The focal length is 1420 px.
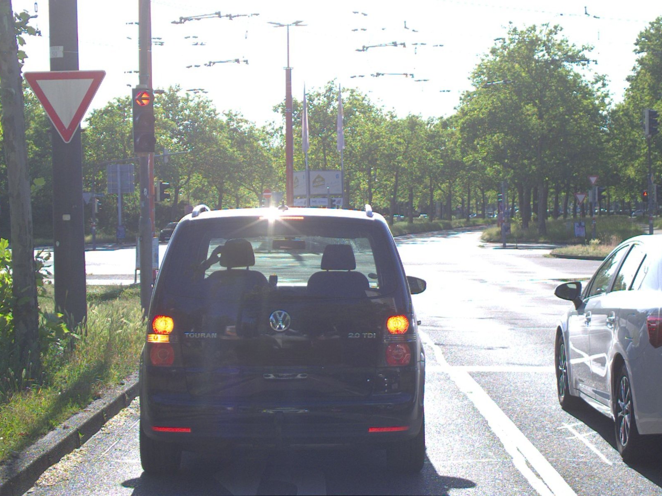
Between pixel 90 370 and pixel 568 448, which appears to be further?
pixel 90 370

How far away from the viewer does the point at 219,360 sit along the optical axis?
315 inches

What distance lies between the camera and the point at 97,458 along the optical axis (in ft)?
30.5

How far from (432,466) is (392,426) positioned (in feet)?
2.36

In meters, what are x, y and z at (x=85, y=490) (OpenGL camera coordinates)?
(-1.43, -1.39, -8.22)

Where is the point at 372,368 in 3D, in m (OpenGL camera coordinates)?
(0.24, -0.67, -8.02)

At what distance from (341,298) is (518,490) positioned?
1.52 meters

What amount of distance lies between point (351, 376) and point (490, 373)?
22.5 ft

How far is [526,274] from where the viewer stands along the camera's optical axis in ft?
138

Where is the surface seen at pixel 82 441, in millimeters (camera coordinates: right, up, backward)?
(-1651, -1278, -9438)

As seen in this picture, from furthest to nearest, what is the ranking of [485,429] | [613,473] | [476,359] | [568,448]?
[476,359] > [485,429] > [568,448] > [613,473]

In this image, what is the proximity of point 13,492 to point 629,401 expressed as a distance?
4.11m

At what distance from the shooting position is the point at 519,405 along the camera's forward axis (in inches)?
474

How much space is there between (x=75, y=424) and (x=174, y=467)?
1777 millimetres

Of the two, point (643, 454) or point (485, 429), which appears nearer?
point (643, 454)

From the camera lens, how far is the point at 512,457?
932 centimetres

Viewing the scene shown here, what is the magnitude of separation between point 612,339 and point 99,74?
22.4 feet

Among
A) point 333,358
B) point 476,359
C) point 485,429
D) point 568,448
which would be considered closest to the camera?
point 333,358

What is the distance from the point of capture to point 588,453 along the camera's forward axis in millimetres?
9493

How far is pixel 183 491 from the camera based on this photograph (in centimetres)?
829

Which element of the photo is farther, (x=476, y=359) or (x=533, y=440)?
(x=476, y=359)

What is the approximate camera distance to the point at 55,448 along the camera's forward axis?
8939 mm

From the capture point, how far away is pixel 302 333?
7.98m
